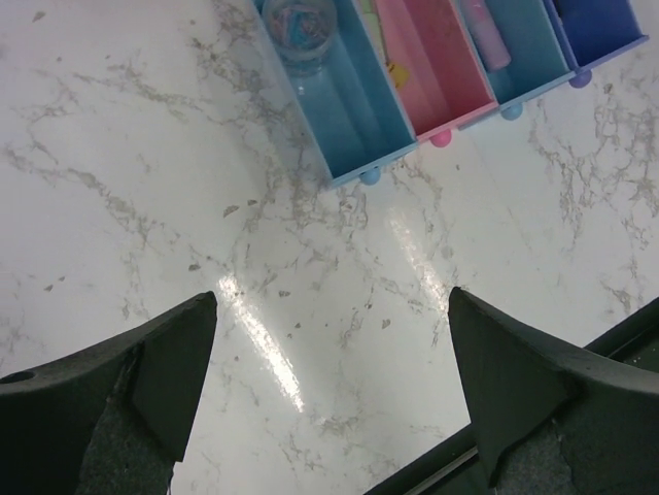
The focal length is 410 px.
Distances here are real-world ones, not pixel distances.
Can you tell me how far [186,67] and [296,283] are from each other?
21.9 centimetres

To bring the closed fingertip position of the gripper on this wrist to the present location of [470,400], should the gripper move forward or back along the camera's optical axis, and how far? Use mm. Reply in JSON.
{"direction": "back", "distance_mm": 24}

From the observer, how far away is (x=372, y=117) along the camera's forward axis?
37.5 centimetres

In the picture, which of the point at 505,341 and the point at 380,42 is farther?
the point at 380,42

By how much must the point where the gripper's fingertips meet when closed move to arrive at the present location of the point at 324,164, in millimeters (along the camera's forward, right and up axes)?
(164, -7, 84)

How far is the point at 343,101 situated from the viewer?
37.7 centimetres

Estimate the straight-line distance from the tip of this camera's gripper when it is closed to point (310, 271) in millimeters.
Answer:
237

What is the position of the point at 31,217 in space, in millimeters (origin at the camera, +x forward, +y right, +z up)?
(349, -265, 28)

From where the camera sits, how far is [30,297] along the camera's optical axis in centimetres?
35.1

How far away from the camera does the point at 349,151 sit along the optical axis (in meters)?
0.38

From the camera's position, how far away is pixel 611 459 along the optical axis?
0.06 m

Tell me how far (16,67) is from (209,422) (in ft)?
1.17

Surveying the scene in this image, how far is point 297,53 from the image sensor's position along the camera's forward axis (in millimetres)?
323

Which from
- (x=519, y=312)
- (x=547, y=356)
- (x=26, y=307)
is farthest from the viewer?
(x=519, y=312)

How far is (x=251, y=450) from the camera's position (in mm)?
386

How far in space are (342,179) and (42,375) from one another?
0.25 m

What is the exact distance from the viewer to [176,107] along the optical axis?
36.1 centimetres

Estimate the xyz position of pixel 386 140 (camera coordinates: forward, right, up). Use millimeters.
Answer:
(370, 47, 99)

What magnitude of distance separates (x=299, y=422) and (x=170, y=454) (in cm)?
30.5

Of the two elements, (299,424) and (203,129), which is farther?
(299,424)

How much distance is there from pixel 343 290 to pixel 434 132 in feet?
0.55

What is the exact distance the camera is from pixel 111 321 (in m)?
0.36

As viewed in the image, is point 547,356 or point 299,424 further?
point 299,424

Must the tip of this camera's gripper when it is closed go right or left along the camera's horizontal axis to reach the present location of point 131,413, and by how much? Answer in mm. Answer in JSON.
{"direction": "left", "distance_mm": 43}

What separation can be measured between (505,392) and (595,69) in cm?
45.3

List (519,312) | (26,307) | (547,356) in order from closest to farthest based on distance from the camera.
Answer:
(547,356)
(26,307)
(519,312)

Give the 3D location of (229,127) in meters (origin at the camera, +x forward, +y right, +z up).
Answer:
(0.369, -0.097, 0.111)
